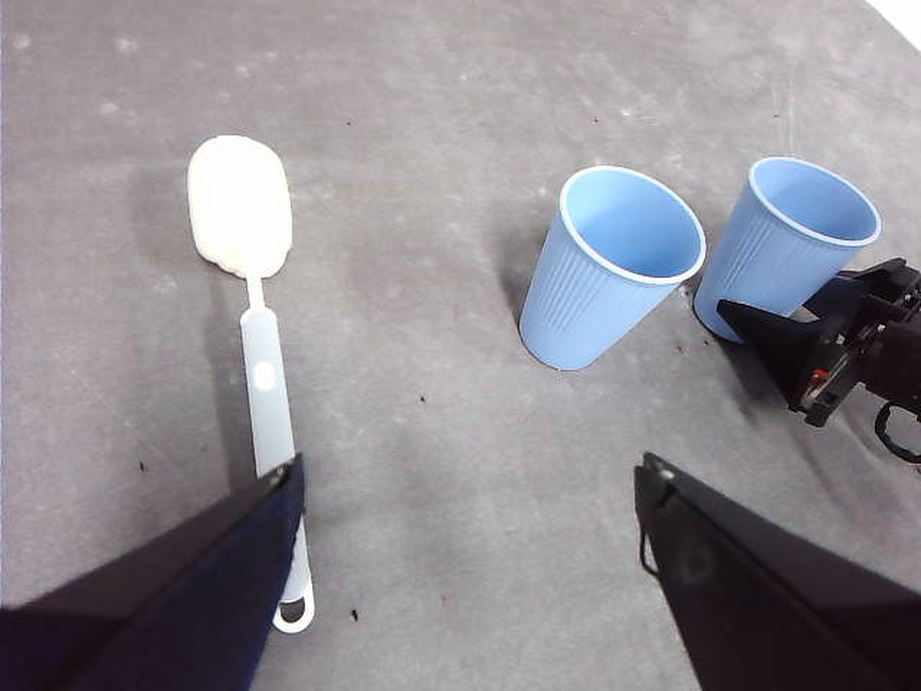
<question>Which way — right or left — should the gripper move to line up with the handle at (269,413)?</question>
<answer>left</answer>
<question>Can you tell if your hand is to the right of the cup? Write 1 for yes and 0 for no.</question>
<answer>0</answer>
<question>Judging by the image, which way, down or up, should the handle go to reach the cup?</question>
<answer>up</answer>
